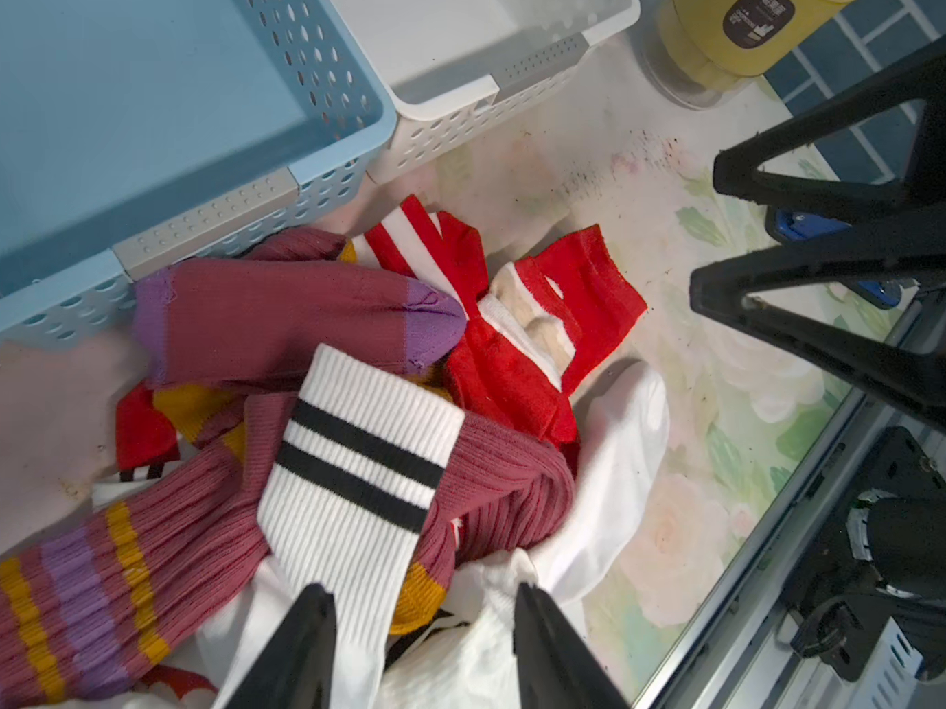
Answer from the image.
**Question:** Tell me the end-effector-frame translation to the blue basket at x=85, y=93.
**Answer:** 19.9 cm left, then 8.0 cm up, then 23.6 cm forward

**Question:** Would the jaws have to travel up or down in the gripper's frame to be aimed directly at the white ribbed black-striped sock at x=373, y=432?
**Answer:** down

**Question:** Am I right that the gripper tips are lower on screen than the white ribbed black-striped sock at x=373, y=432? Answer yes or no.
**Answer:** yes

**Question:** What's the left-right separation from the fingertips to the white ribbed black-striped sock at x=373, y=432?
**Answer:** 2.2 cm left

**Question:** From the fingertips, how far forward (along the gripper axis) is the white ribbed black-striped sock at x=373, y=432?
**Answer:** 9.5 cm

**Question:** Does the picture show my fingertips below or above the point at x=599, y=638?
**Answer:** above

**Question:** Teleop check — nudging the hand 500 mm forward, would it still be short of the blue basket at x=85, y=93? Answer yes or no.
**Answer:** no

